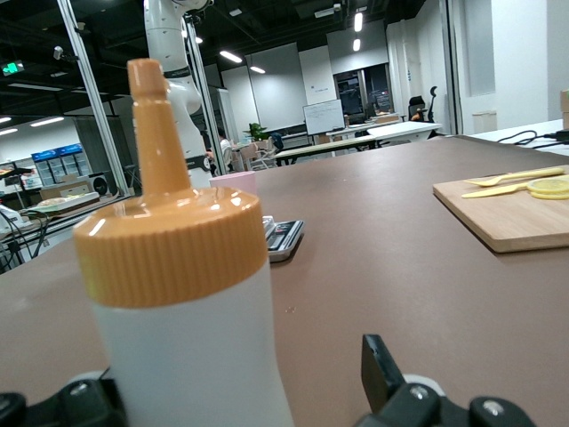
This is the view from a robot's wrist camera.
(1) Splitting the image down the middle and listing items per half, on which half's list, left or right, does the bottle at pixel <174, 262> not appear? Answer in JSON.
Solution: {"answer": "right"}
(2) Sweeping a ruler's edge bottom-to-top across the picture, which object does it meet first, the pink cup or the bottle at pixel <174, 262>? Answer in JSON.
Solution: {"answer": "the bottle"}
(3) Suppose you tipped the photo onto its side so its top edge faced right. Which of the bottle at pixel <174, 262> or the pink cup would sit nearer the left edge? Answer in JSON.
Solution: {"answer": "the bottle"}
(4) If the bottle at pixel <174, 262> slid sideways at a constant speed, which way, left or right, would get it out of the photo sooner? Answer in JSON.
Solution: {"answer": "left"}
